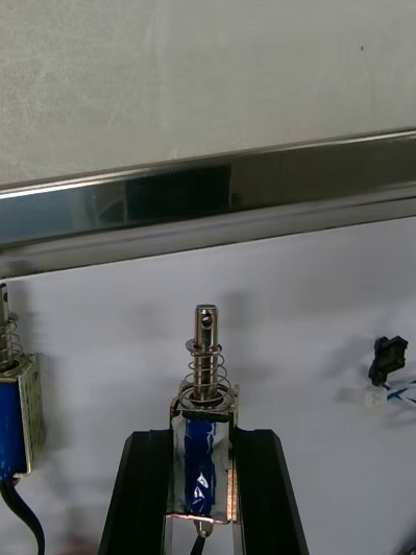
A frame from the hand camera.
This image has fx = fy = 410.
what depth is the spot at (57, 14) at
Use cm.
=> Approximately 9.6 cm
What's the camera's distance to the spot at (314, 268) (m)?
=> Approximately 0.117 m
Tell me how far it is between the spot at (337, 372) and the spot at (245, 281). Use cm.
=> Approximately 4.1 cm
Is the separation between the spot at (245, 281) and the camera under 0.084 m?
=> Nope
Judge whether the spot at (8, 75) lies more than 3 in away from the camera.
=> Yep
